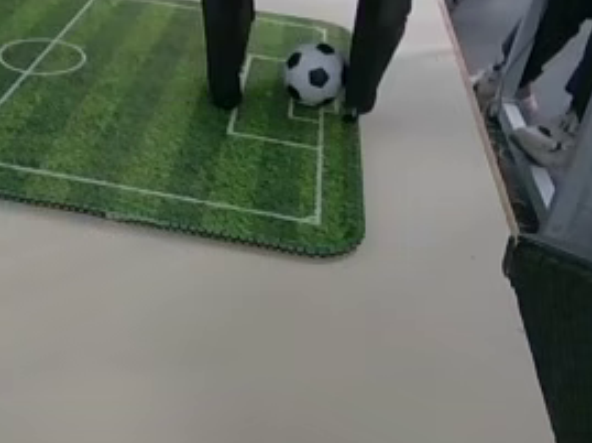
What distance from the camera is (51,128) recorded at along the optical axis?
260 millimetres

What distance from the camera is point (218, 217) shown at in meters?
0.235

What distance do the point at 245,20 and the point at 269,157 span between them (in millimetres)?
57

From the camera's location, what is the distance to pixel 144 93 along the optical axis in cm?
29.7

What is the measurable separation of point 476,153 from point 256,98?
0.077 m

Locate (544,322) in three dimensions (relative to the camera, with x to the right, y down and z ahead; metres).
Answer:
(0.027, 0.011, 0.100)

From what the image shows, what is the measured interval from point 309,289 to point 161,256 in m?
0.038

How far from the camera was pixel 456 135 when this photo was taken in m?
0.317

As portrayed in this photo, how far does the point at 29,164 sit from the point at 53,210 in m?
0.022

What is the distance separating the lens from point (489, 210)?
27.3 centimetres

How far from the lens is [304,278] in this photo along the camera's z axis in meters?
0.222

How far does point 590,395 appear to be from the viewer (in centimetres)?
8.9

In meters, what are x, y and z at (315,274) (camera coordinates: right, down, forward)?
(0.004, 0.013, 0.224)

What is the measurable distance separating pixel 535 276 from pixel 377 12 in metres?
0.204

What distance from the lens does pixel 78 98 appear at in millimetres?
283

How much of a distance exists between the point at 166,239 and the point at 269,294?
0.105ft

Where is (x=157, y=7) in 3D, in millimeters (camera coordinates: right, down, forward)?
(-61, -95, 378)

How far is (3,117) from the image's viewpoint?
0.262m
